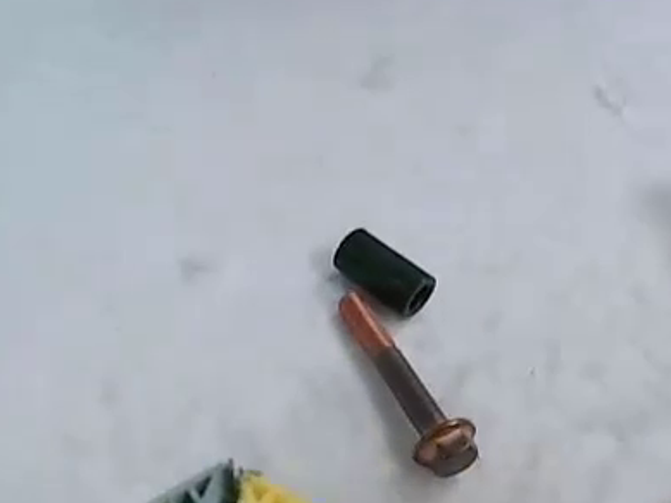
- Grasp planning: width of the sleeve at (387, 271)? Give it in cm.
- Approx. 2 centimetres.
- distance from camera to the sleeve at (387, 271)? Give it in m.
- Approx. 0.29 metres.
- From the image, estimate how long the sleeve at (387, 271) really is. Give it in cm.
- Approx. 4 centimetres.
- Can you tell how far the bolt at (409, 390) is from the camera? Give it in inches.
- Approx. 10 inches.
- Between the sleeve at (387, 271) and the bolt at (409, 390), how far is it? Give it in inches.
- Approx. 2 inches.
